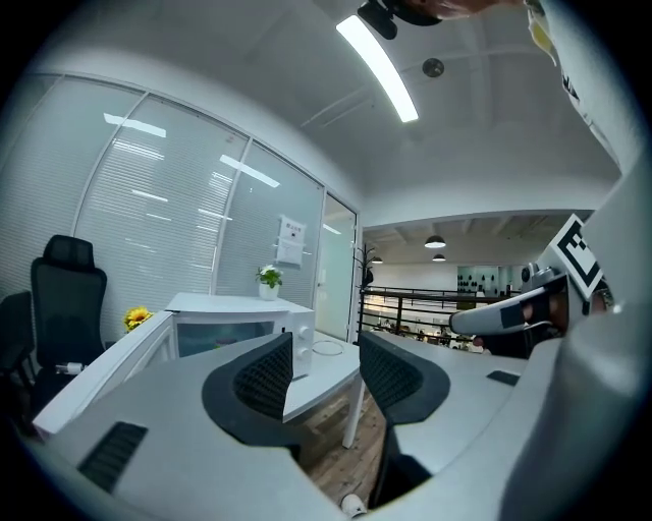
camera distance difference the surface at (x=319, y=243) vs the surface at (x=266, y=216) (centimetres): 56
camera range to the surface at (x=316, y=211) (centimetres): 196
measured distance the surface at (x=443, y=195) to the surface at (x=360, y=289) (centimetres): 205
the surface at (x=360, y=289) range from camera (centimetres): 258
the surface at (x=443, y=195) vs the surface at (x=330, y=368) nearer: surface at (x=330, y=368)
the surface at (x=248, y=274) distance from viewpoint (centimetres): 127
